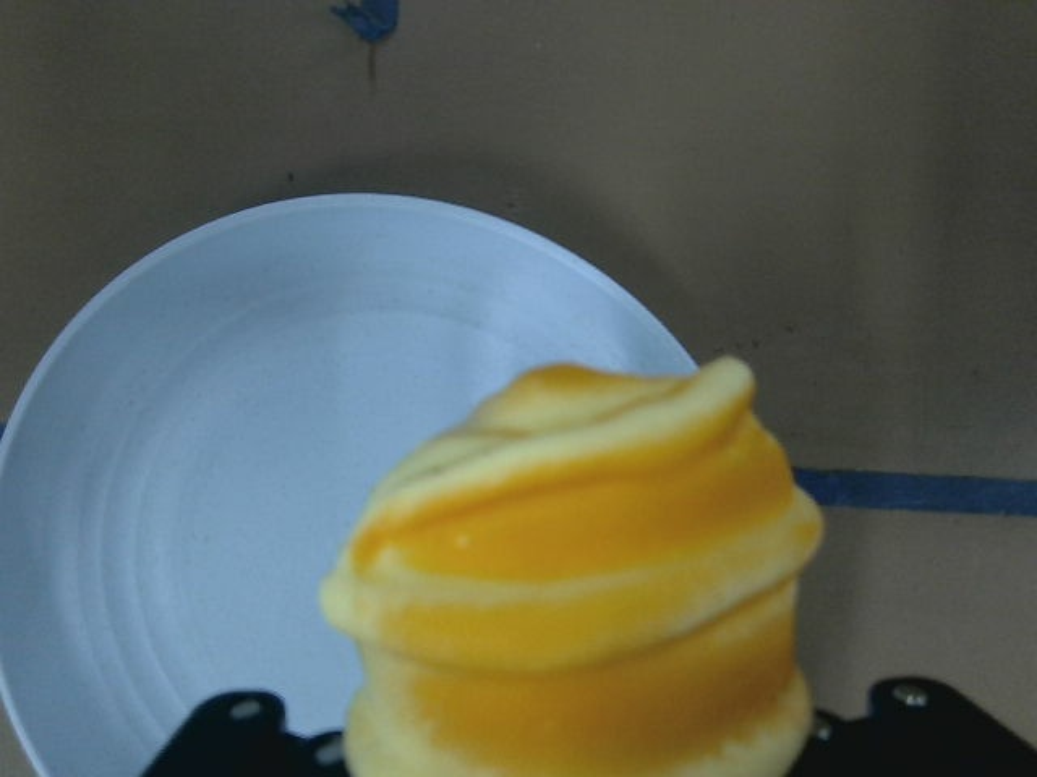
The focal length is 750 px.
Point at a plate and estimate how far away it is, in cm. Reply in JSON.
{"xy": [203, 433], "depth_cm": 20.9}
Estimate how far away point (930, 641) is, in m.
0.21
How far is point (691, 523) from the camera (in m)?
0.14
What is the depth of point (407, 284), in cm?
19.7
